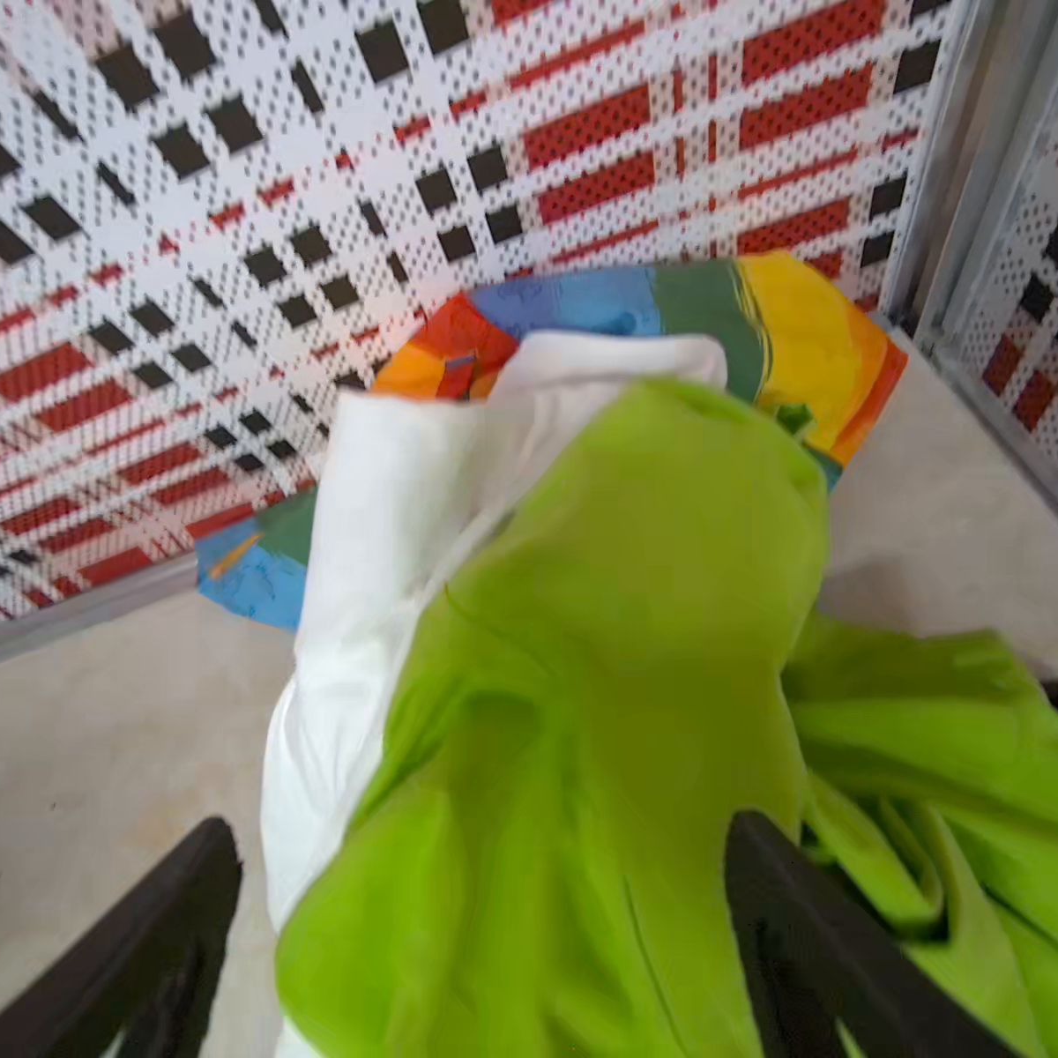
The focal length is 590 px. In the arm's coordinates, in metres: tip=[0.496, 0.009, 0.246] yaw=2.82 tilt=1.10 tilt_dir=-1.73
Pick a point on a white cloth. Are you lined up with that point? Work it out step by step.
White cloth: pixel (433, 468)
Spot straight below the gripper: (635, 922)
Error right in the picture ≈ -0.040 m
Error up in the picture ≈ 0.133 m
Picture right, in the arm's axes = (cos(yaw), sin(yaw)) = (cos(2.82), sin(2.82)) = (-0.949, 0.316)
Picture up, in the arm's axes = (-sin(yaw), cos(yaw)) = (-0.316, -0.949)
Move = error right · picture right + error up · picture up = -0.040 · (-0.949, 0.316) + 0.133 · (-0.316, -0.949) = (-0.004, -0.139) m
Goal = tip + move = (0.496, 0.009) + (-0.004, -0.139) = (0.492, -0.130) m
Distance to move = √((-0.004)² + (-0.139)²) = 0.139 m
Lined up (within 0.02 m)? 0.139 ≥ 0.02, so no
